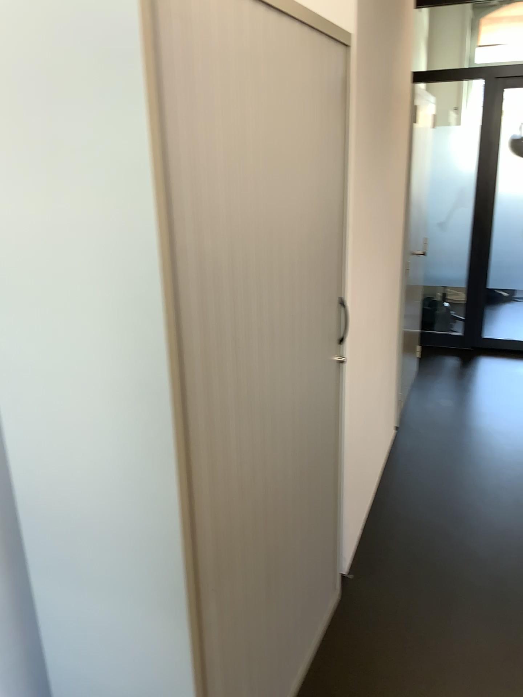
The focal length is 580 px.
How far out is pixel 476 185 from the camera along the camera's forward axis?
4.45m

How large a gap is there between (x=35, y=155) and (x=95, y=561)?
770mm

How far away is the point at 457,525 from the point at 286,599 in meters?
1.21

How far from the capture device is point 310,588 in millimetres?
1859

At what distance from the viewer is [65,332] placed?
3.30ft

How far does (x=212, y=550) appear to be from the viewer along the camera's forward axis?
1184mm

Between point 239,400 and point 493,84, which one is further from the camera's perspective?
point 493,84

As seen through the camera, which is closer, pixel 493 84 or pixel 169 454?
pixel 169 454

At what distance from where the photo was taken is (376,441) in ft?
9.18

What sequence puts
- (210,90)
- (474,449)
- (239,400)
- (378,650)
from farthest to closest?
(474,449) → (378,650) → (239,400) → (210,90)

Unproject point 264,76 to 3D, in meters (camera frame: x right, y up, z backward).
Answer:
(0.01, 0.53, -1.17)

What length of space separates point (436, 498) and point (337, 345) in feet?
4.24

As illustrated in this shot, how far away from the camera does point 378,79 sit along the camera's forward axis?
7.13ft

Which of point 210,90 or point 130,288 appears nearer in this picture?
point 130,288

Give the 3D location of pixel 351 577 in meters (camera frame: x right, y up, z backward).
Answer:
(0.35, -0.92, -2.26)

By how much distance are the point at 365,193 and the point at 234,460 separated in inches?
50.2

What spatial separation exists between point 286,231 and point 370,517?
1.70 m

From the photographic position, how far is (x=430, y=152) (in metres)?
4.52

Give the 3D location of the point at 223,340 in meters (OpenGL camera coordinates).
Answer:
(-0.07, 0.00, -1.13)

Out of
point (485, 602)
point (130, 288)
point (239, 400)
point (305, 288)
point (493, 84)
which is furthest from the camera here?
point (493, 84)

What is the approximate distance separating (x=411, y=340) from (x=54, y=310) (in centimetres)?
378

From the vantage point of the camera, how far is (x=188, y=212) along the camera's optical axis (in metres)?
0.97

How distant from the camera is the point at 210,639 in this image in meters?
1.21
